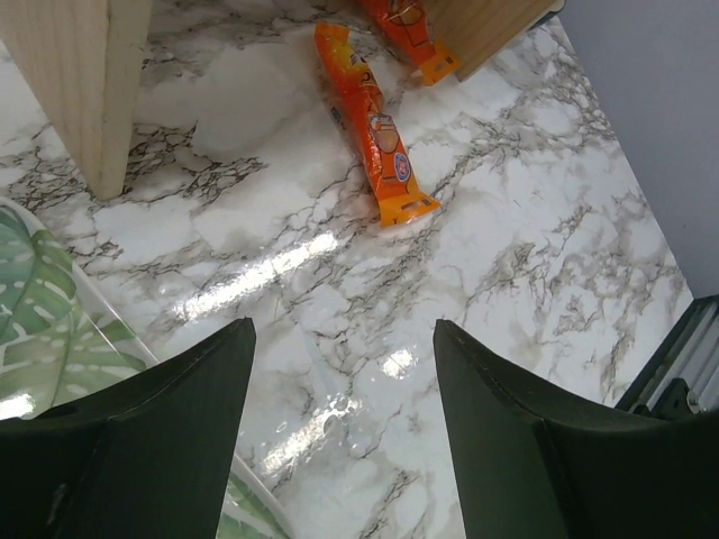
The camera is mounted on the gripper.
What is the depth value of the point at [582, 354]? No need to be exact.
49 cm.

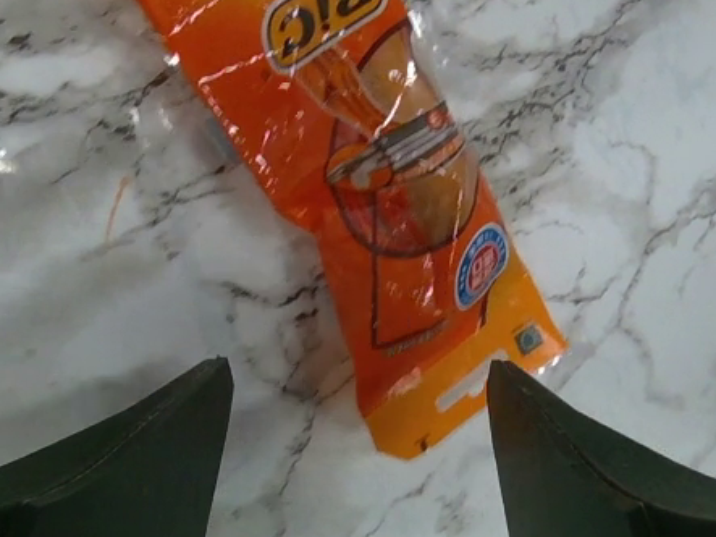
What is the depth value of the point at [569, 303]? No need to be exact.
22 cm.

